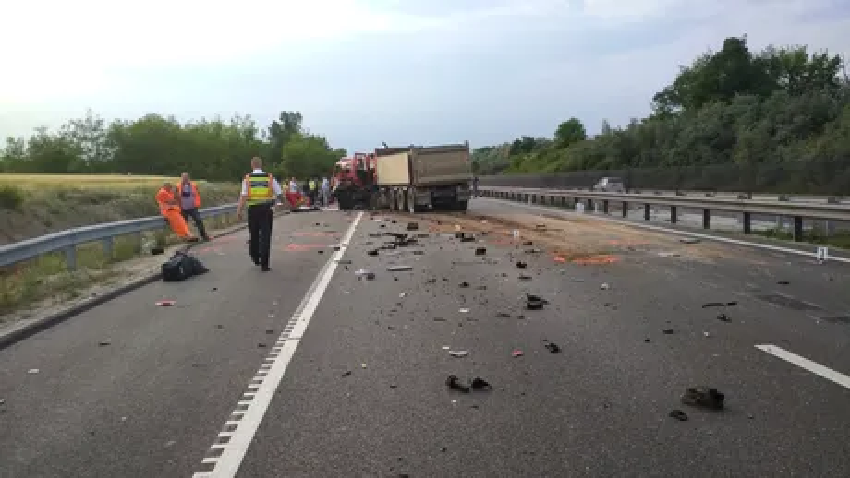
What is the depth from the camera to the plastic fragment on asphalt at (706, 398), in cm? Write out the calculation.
Opposite edges: (682, 394), (724, 401)
Physical size across the view ≈ 27.3 cm
Size in the image = √((724 − 682)² + (401 − 394)²) = 43 px
Focal length ≈ 810 px
Depth = focal length × physical size / size in the image = 810 × 27.3 / 43 = 514.3 cm
